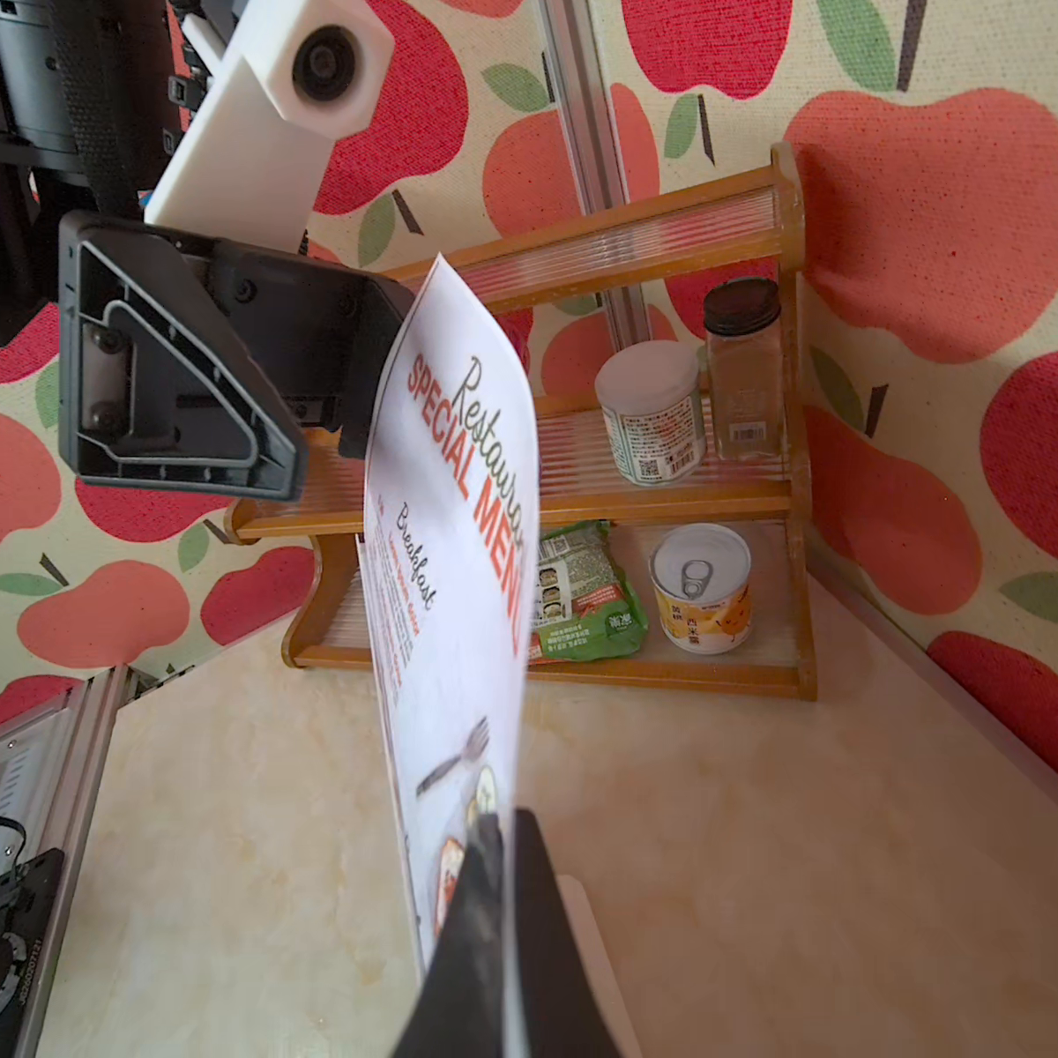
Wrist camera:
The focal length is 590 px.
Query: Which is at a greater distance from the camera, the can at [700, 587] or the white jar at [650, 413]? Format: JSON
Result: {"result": "can"}
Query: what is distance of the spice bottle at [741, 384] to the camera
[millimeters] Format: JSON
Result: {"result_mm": 371}
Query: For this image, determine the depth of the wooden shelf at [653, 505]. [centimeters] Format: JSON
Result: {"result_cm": 40.3}
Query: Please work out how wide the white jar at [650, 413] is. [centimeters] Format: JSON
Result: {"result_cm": 6.1}
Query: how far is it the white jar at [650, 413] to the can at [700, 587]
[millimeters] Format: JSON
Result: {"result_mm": 139}
